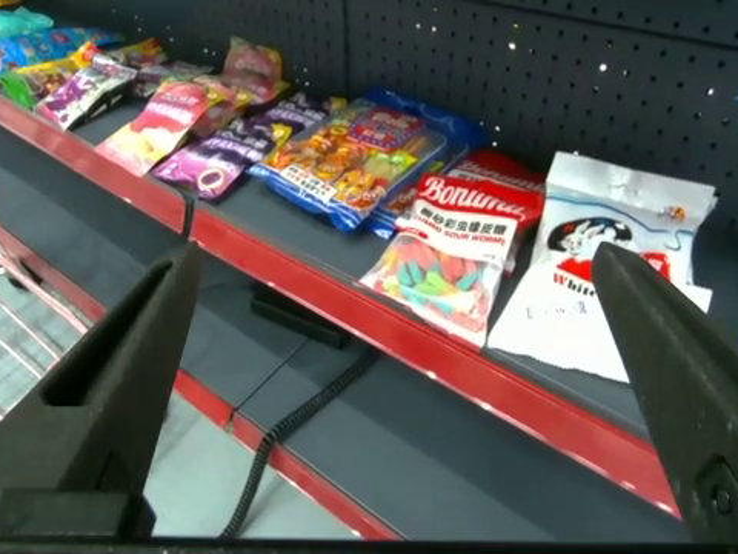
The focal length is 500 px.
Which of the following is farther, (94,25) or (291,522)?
(94,25)

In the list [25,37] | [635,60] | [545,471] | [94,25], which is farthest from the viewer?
[94,25]

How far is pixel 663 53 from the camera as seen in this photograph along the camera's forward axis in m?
0.483

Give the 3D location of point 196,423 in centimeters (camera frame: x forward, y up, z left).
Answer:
(93.9, -27.4, 31.9)

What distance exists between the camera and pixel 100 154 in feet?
2.152

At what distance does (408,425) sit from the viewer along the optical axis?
2.679ft

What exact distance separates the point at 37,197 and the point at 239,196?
95.8 centimetres

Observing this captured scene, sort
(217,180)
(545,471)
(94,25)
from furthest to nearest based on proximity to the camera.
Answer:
(94,25) > (545,471) > (217,180)

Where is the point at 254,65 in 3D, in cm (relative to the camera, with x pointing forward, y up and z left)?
(79.6, 33.3, 17.8)

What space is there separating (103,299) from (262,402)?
435 mm

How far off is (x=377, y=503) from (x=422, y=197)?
18.76 inches

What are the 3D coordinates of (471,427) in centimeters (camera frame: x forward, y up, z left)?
(81.1, -23.9, -16.5)

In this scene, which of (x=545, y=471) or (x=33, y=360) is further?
(x=33, y=360)

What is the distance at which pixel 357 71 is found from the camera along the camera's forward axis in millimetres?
698

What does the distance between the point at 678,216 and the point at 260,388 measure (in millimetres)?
668

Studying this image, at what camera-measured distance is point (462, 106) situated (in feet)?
2.082

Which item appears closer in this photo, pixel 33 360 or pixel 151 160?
pixel 151 160

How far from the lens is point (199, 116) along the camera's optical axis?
25.86 inches

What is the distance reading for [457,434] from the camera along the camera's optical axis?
802 mm

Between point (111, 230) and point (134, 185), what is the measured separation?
600 millimetres

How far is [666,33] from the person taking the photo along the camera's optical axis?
18.50 inches

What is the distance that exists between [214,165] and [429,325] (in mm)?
332

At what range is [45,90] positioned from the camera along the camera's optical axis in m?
0.761
